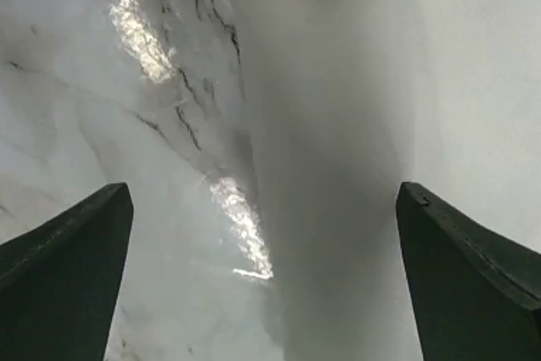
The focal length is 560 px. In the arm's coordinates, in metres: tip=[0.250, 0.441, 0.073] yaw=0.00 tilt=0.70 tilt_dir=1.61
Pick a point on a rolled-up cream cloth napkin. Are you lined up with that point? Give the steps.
Rolled-up cream cloth napkin: pixel (482, 41)
Going straight down, the gripper lands at: (273, 154)
Offset right in the image ≈ 0.072 m
Offset up in the image ≈ 0.039 m
Image right, in the arm's axes = (cos(yaw), sin(yaw)) = (cos(0.00), sin(0.00)) = (1.000, 0.000)
Image up, in the arm's axes = (-sin(yaw), cos(yaw)) = (0.000, 1.000)
Move = offset right × image right + offset up × image up = 0.072 × (1.000, 0.000) + 0.039 × (0.000, 1.000) = (0.072, 0.039) m
Goal = tip + move = (0.250, 0.441) + (0.072, 0.039) = (0.322, 0.480) m
Length of the move = √(0.072² + 0.039²) = 0.082 m
Lined up (within 0.02 m)? 0.082 ≥ 0.02, so no
